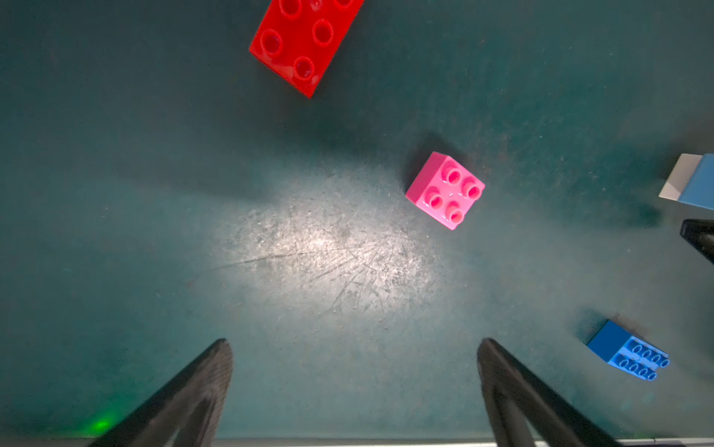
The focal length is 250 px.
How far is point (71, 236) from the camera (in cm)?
13.8
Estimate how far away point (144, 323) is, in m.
0.161
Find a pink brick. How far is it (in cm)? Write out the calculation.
Pixel: (444, 189)
Edge pixels: (419, 171), (470, 208)
Size in pixels = √((470 - 419)² + (208 - 171)²) = 63 px
Real size ≈ 3.6 cm
Depth = focal length × real size / size in pixels = 250 × 3.6 / 63 = 14.3 cm
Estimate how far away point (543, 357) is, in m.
0.230
